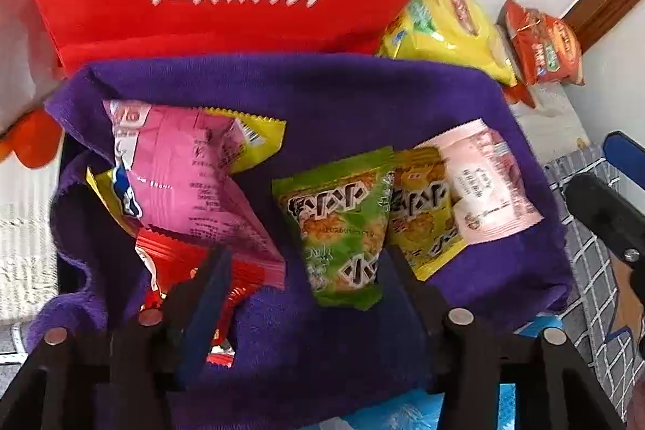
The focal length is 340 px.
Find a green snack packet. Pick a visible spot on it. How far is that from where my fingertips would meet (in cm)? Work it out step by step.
Where the fingertips would meet: pixel (304, 253), depth ≈ 13.1 cm
Green snack packet: pixel (336, 205), depth ≈ 15.9 cm
Forward = object depth - fingertip depth = 15.9 - 13.1 = 2.8 cm
Right of the fingertips ≈ 1.6 cm
Down from the fingertips ≈ -1.6 cm
Straight-line distance = sqrt(forward^2 + right^2 + down^2) = sqrt(2.8^2 + 1.6^2 + (-1.6)^2) = 3.6 cm
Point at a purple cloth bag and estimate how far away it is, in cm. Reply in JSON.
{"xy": [309, 362], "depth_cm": 16.0}
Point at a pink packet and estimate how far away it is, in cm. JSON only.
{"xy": [491, 205], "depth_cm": 16.9}
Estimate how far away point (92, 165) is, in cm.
15.4
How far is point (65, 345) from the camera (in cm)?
5.8
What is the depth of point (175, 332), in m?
0.07
